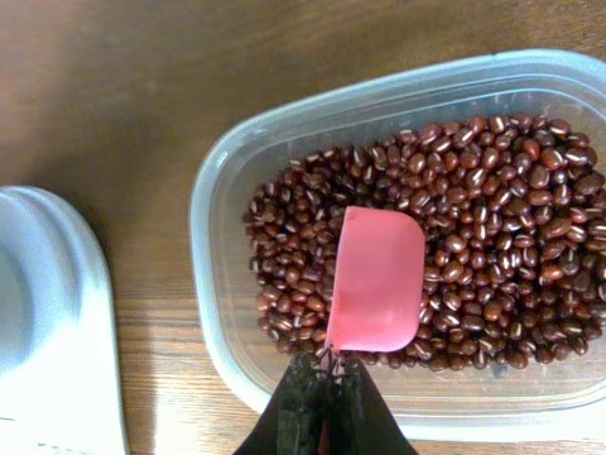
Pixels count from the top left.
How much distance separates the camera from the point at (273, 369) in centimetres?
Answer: 16.5 cm
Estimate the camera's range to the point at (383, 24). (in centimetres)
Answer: 20.5 cm
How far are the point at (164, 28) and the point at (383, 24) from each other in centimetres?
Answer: 14.4 cm
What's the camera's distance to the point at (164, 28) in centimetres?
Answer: 26.6 cm
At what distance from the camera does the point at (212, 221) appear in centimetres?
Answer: 16.6 cm
